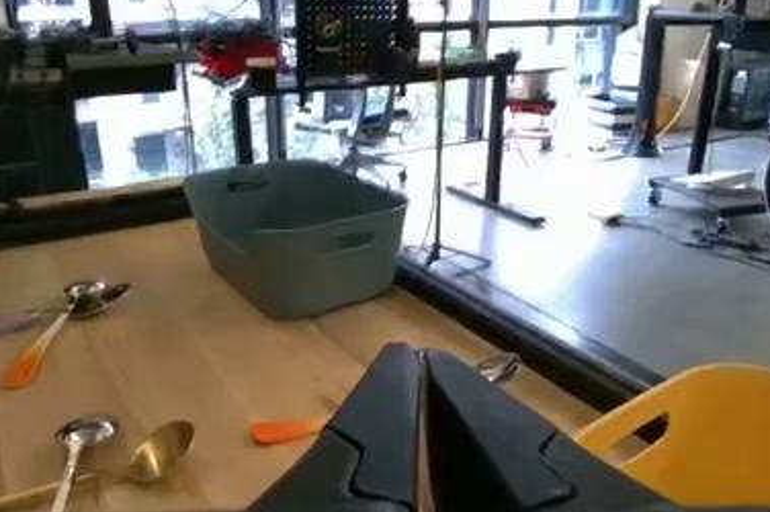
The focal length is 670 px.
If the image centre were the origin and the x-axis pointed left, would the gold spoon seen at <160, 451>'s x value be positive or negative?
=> positive
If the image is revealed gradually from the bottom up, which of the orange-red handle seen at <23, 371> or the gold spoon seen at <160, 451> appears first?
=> the gold spoon
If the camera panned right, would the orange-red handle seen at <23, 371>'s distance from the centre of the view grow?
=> yes
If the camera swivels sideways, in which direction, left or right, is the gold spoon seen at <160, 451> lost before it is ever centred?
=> right
